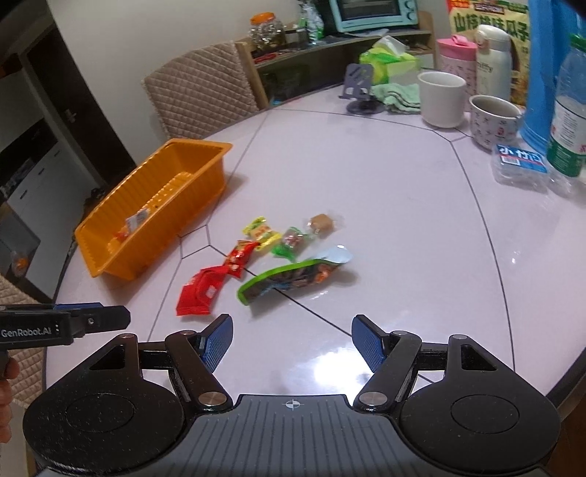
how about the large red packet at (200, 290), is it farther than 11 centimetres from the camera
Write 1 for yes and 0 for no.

1

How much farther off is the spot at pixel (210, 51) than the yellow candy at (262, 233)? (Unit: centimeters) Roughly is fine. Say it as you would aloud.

fifty-six centimetres

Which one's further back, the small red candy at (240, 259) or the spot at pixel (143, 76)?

the spot at pixel (143, 76)

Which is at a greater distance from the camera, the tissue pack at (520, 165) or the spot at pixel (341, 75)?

the spot at pixel (341, 75)

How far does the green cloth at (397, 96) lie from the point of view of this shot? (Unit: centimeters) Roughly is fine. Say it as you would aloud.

forty-three centimetres

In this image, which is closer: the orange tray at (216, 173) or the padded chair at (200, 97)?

the orange tray

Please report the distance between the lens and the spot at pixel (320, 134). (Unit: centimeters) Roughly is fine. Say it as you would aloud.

forty-six centimetres

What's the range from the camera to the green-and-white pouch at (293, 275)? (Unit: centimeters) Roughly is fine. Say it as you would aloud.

twenty-six centimetres

